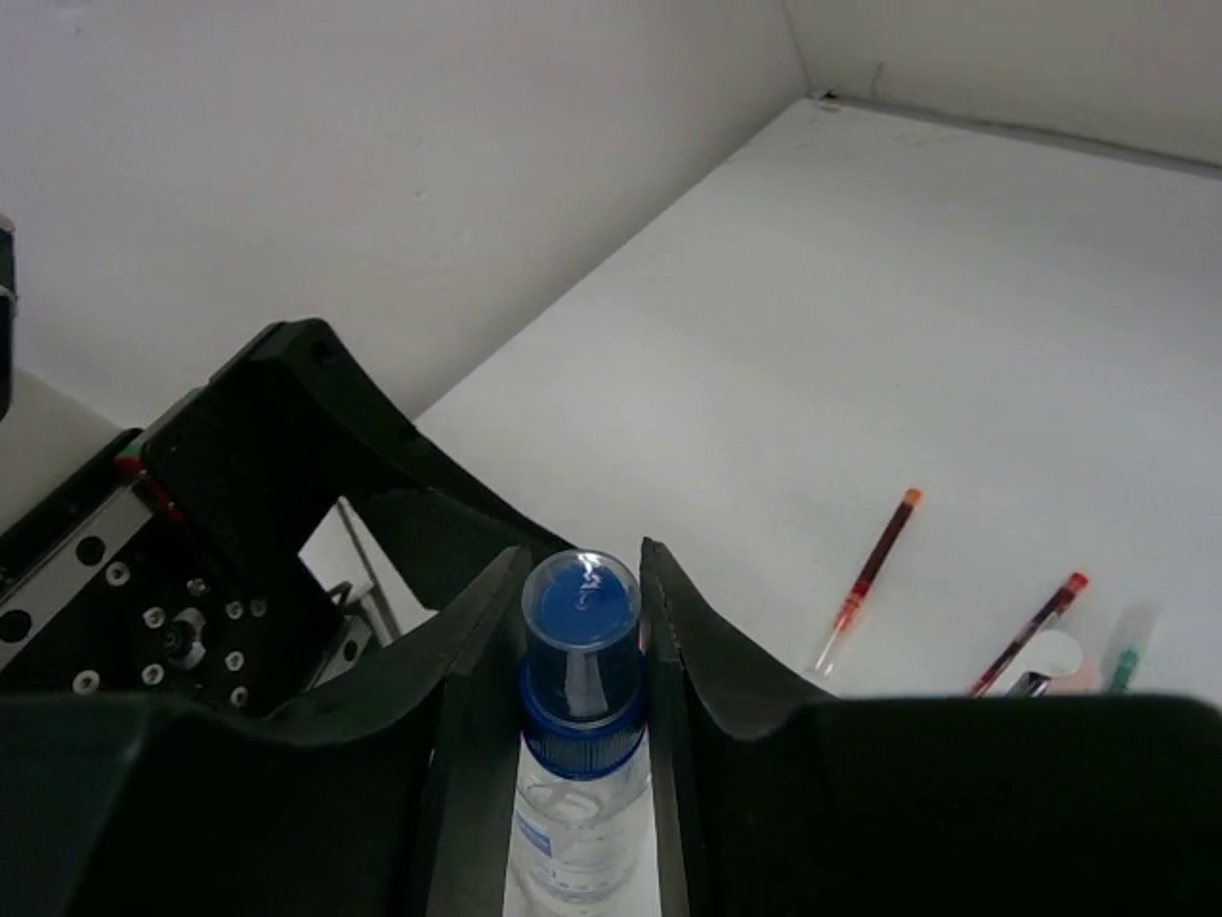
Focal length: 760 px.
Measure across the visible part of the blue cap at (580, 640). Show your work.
True size ~ 3.7 cm
Opposite edges: (577, 550), (585, 778)
Size in pixels = sqrt((585 - 577)**2 + (778 - 550)**2) = 228 px
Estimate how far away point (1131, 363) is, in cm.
49.0
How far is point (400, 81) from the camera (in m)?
0.697
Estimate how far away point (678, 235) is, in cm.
81.3
